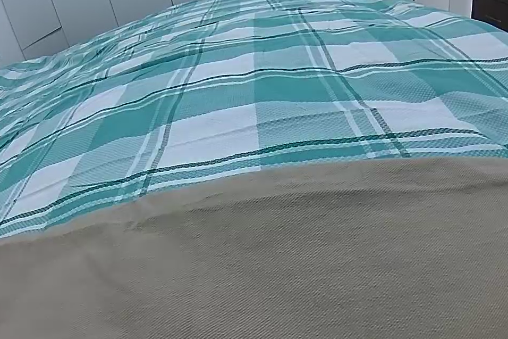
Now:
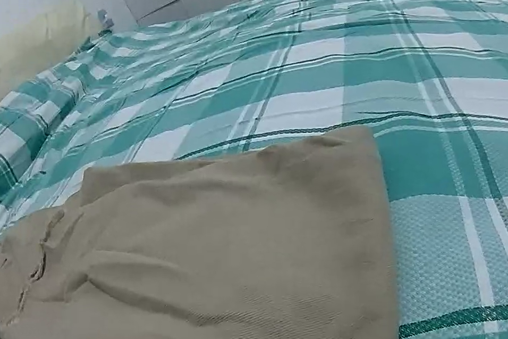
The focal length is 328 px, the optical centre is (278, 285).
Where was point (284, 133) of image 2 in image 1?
[21, 217]
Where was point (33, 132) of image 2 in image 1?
out of view
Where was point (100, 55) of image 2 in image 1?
out of view
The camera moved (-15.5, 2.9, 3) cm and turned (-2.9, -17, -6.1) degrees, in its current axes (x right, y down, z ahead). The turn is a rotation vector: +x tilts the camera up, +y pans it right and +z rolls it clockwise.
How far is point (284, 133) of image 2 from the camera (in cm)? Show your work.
In image 1: (21, 217)
Lens distortion: too large to triangulate
Depth ≈ 24.8 cm
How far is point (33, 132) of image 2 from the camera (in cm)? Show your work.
In image 1: out of view, so can't triangulate
Depth ≈ 59.6 cm
